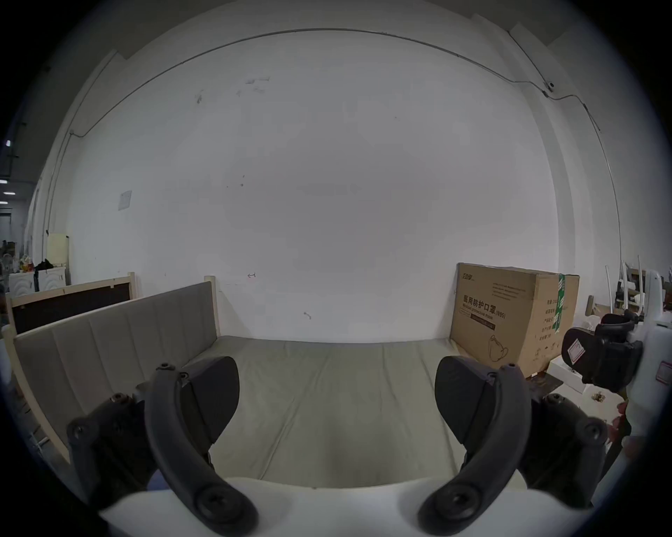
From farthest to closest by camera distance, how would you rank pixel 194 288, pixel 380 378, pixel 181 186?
pixel 181 186, pixel 194 288, pixel 380 378

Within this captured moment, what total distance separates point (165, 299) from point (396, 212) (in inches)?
49.56

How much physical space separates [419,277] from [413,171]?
64.6 cm

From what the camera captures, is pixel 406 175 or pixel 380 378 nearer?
pixel 380 378

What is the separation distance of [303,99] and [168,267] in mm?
1484

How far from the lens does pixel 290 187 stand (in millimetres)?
1065

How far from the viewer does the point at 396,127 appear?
102.9cm

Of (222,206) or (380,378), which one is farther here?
(222,206)

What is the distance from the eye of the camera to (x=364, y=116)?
1023mm

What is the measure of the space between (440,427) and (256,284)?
43.99 inches

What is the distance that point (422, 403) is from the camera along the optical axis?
1.883 feet

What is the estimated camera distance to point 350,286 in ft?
3.662

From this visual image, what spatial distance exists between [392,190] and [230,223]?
3.215ft

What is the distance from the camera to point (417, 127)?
1.025m

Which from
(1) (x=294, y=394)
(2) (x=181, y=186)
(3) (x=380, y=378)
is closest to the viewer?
(1) (x=294, y=394)

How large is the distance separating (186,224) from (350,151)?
1.148 meters

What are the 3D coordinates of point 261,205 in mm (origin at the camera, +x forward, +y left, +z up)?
(1069, 437, 376)

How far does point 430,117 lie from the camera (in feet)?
3.319

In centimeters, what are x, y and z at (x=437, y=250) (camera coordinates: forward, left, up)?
(110.4, -61.3, 11.8)

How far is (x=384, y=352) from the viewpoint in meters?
1.000

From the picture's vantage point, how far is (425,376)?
747mm

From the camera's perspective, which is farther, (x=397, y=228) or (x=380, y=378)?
(x=397, y=228)

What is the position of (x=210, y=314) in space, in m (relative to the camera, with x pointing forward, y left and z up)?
(1.011, 0.747, -0.264)
